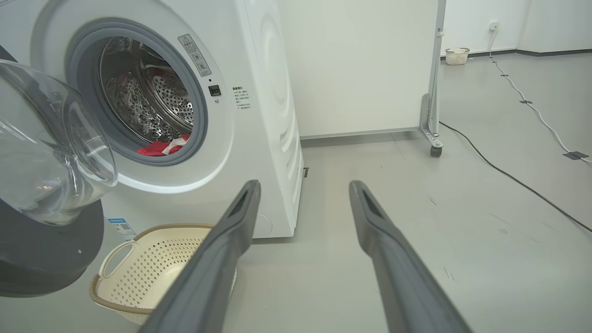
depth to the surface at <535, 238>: 57.1 cm
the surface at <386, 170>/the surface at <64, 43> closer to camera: The surface at <64, 43>
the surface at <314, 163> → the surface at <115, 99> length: 76.6 cm
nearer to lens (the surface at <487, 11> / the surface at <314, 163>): The surface at <314, 163>
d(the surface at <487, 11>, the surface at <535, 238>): 268.3 cm
